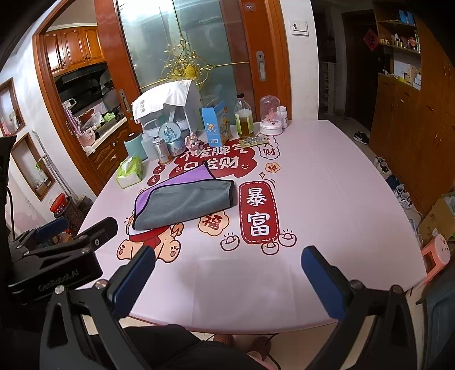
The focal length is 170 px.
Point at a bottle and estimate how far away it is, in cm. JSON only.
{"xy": [242, 111], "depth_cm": 65.0}
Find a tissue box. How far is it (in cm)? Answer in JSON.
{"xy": [128, 175], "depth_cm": 60.4}
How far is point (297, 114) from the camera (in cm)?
80.9
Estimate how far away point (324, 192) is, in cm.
44.8
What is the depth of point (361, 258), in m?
0.29
